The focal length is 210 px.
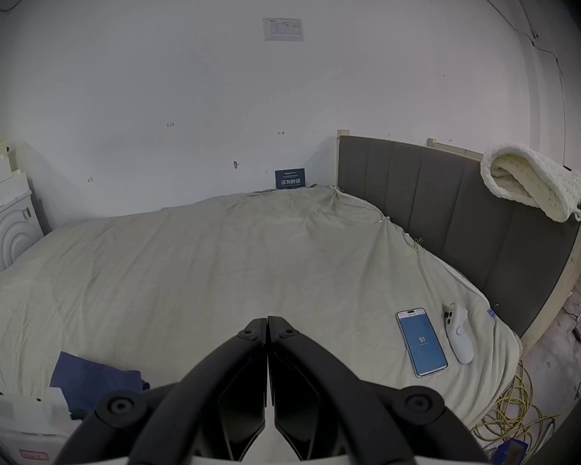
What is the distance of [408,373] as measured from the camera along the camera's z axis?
0.906ft

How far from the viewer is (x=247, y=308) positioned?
1.426 ft

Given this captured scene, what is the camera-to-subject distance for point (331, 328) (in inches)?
15.05

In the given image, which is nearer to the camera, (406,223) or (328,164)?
(406,223)

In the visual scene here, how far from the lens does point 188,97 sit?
0.881 meters

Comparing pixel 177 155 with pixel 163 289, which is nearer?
pixel 163 289

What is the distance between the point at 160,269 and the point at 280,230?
0.415m

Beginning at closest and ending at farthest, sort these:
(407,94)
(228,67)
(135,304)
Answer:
1. (135,304)
2. (228,67)
3. (407,94)

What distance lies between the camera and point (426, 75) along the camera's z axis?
3.474ft

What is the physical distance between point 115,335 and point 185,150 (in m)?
0.991

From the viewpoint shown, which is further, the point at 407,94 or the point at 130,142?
the point at 407,94

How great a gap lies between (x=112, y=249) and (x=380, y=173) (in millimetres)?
1105

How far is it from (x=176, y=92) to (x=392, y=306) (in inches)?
51.28

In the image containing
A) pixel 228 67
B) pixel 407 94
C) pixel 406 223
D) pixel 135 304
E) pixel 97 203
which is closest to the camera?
pixel 135 304

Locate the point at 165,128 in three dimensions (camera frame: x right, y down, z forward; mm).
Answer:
(-674, -575, 920)

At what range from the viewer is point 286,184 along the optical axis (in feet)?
4.040

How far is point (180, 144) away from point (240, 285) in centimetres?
91.8

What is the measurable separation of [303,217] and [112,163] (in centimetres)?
116.8

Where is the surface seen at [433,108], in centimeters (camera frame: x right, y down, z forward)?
(111.8, -92.5, 119.3)

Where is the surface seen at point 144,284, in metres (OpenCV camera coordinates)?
(-0.403, 0.148, 0.480)

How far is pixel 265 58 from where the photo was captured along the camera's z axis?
875mm

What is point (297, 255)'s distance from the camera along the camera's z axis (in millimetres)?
597

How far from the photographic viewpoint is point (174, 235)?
73.3cm
